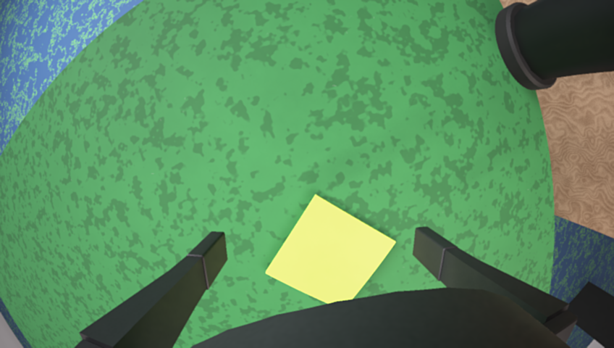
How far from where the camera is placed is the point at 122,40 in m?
0.160

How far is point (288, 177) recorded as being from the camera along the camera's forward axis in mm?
181

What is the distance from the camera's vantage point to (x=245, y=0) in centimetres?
16.0

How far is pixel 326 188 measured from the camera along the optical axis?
0.183 meters

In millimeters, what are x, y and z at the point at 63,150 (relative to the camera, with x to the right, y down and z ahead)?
(-245, -24, 171)

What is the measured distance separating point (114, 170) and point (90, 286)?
15.2 centimetres

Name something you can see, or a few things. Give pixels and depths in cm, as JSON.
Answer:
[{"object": "tile", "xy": [329, 253], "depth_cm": 18.6}]

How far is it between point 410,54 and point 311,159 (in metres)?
0.112

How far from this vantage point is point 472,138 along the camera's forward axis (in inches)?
7.11

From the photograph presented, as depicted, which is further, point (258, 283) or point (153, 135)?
point (258, 283)

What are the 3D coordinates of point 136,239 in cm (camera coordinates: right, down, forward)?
(-15.2, 5.8, 18.6)

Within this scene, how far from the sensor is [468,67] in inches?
6.75

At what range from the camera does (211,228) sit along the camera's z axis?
0.185m

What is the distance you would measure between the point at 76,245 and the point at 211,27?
25.8 cm

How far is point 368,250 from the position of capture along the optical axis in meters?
0.187

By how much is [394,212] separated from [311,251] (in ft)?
0.229

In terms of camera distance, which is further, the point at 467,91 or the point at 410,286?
the point at 410,286

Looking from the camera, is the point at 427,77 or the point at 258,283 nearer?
the point at 427,77
